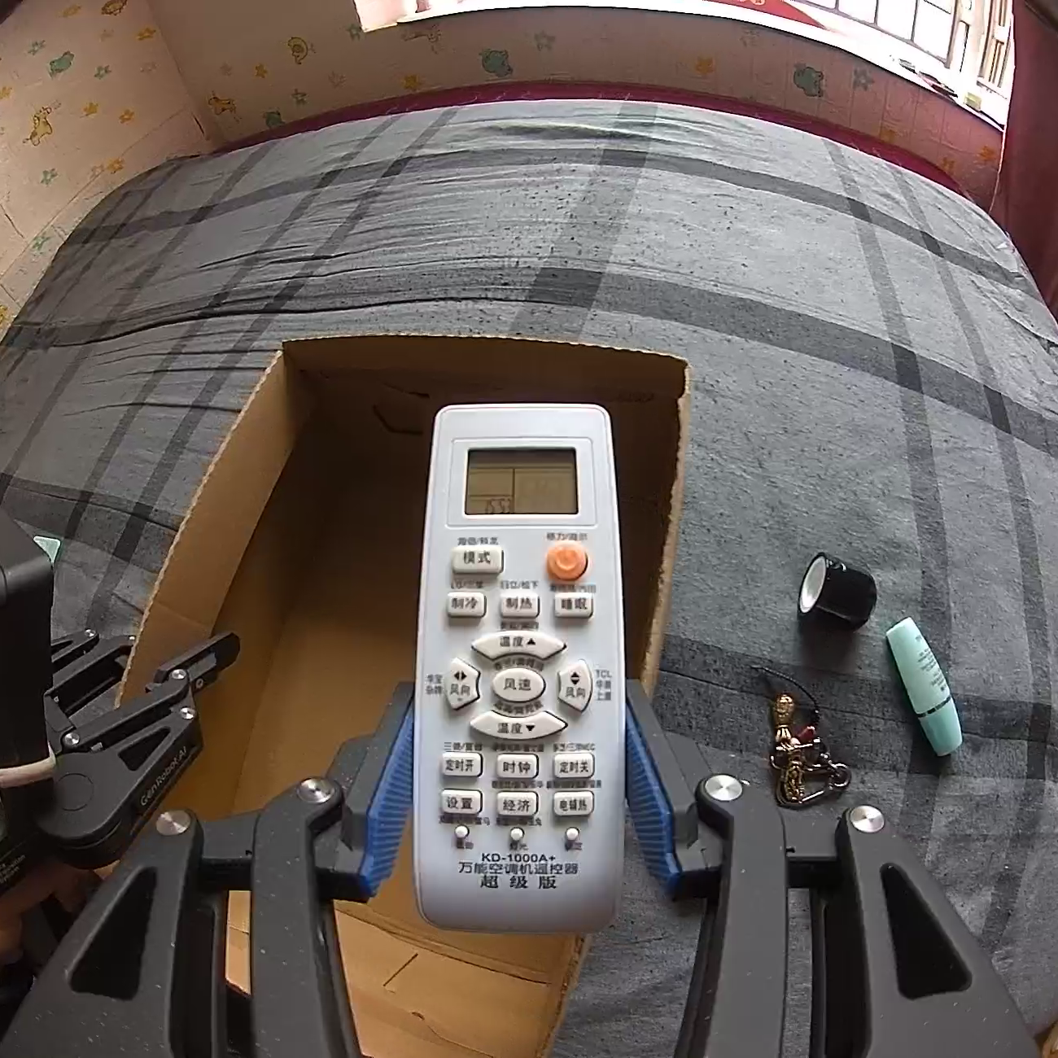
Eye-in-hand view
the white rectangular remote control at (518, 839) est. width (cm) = 4.5
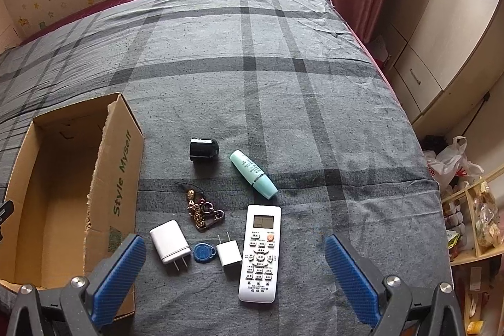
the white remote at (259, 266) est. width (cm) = 4.7
